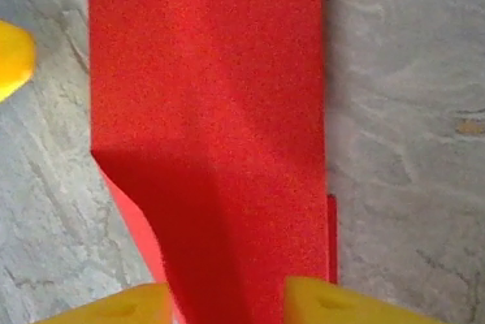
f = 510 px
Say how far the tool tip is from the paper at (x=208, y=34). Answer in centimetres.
Approximately 6.4 cm
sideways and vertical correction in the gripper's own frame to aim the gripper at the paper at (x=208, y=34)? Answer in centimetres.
Left 0.4 cm, up 3.5 cm
